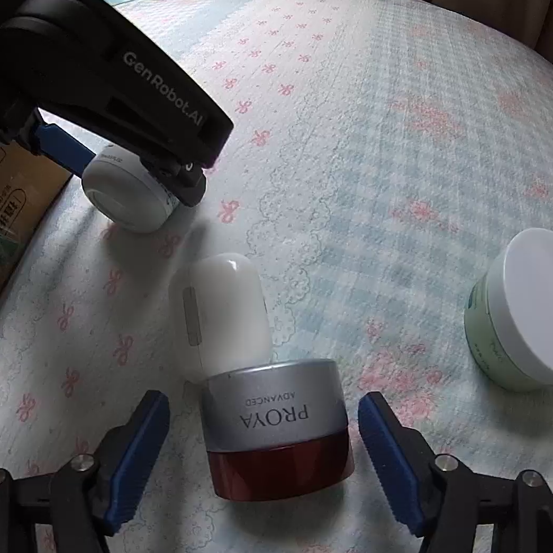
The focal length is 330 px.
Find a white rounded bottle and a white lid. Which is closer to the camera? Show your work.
White rounded bottle: pixel (226, 312), depth ≈ 13.4 cm
White lid: pixel (535, 312), depth ≈ 9.1 cm
Compare the depths: 9.1 < 13.4
Answer: white lid
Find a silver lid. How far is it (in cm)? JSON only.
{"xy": [276, 428], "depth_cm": 8.9}
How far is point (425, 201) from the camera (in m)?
0.156
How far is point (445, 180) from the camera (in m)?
0.160
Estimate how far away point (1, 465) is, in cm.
13.4
